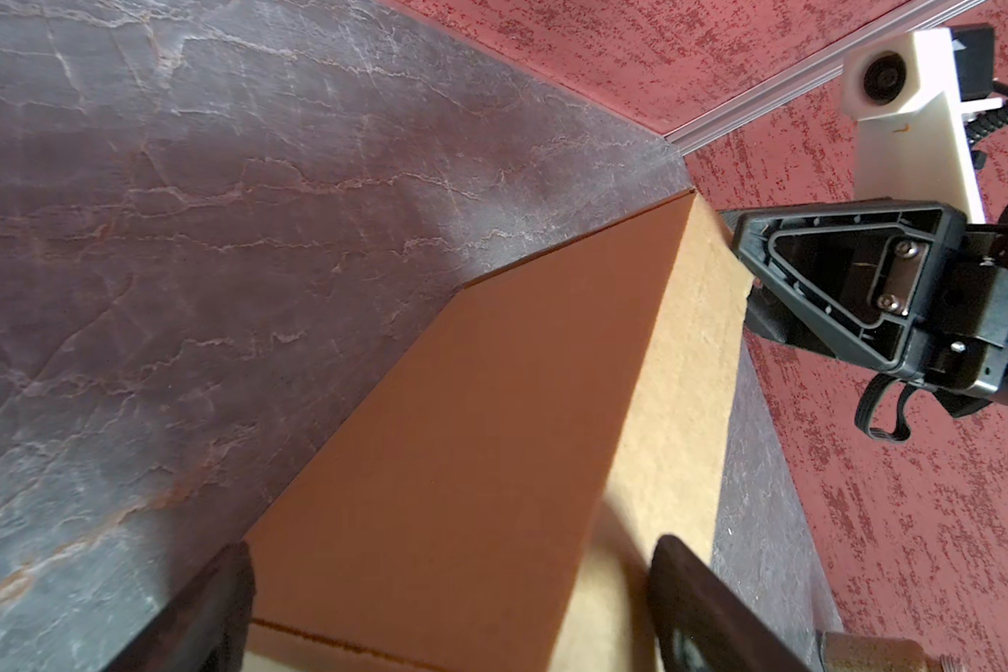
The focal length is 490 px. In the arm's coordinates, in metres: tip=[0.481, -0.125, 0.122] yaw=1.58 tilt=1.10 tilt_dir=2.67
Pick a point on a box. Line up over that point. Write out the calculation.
Box: at (485, 592)
Where the gripper would land: (284, 564)
Offset right in the image ≈ 0.006 m
Offset up in the image ≈ -0.003 m
Image right, in the arm's axes = (cos(yaw), sin(yaw)) = (cos(1.58), sin(1.58)) = (-0.009, 1.000)
Image up, in the arm's axes = (-sin(yaw), cos(yaw)) = (-1.000, -0.009)
Move = offset right × image right + offset up × image up = 0.006 × (-0.009, 1.000) + (-0.003) × (-1.000, -0.009) = (0.003, 0.006) m
Target = tip + move = (0.481, -0.125) + (0.003, 0.006) = (0.484, -0.119) m
Length of the move = √(0.003² + 0.006²) = 0.007 m
Lined up already (within 0.02 m)? 0.007 < 0.02, so yes
